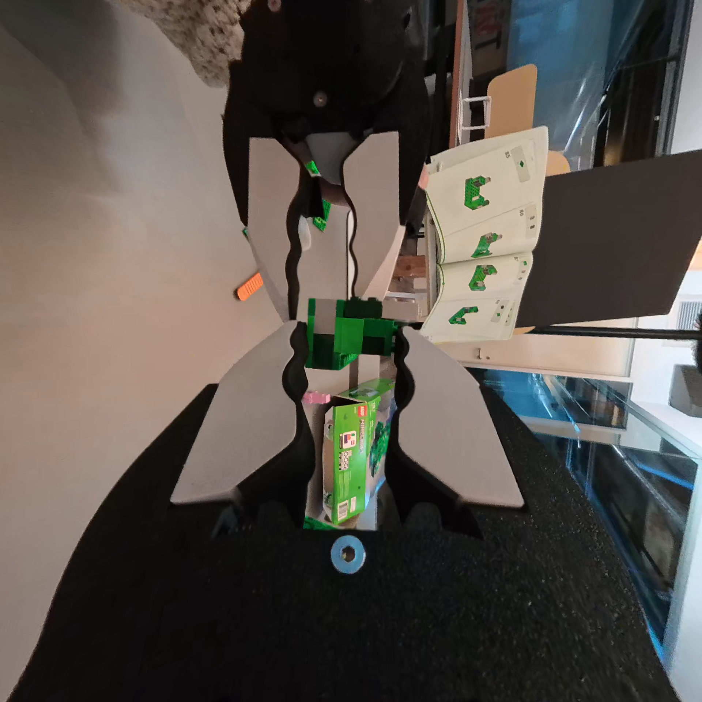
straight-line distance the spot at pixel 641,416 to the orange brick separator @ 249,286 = 3977mm
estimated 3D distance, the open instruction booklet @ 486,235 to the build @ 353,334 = 474mm
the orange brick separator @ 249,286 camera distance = 361mm
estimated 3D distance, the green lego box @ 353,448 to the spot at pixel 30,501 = 416mm
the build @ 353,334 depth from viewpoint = 131mm
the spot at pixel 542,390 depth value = 3983mm
